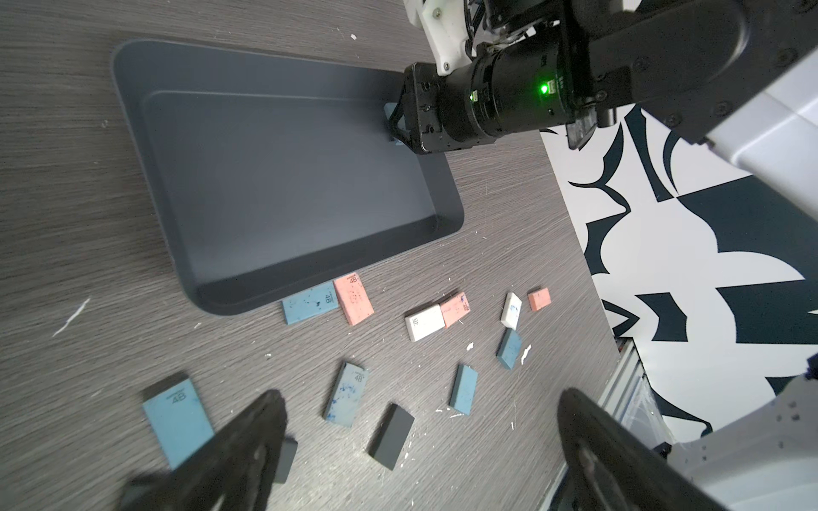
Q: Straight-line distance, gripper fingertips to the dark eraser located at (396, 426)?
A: 8.1 inches
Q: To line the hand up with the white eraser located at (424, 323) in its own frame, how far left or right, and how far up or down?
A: right: 0.4 inches / down: 4.9 inches
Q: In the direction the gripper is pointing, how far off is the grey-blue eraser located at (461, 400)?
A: 5.9 inches
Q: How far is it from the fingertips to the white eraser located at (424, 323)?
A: 8.7 inches
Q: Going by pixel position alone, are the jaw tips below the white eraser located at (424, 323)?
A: yes
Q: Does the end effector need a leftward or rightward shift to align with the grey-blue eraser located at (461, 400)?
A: right
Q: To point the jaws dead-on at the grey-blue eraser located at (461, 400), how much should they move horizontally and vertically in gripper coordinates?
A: right: 2.0 inches / down: 7.9 inches
